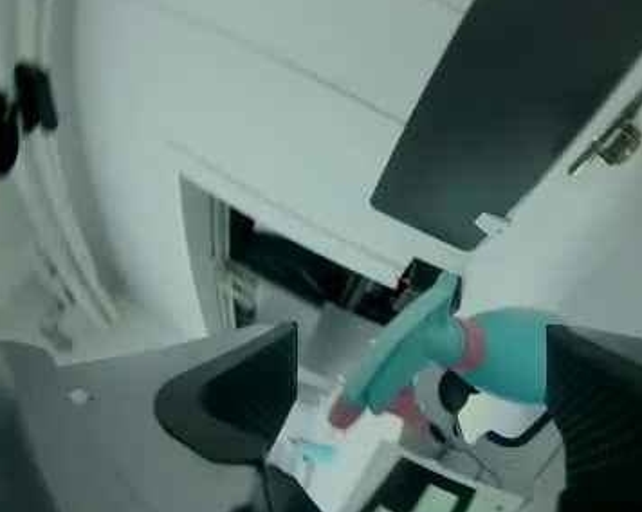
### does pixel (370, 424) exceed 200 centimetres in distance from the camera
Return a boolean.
False

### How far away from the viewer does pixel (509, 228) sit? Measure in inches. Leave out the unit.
15.6

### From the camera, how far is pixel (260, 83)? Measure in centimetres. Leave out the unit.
70.3

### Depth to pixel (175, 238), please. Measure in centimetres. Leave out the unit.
148.9

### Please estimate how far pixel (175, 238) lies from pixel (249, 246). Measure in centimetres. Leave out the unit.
44.8

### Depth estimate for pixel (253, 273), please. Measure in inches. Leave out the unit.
70.1

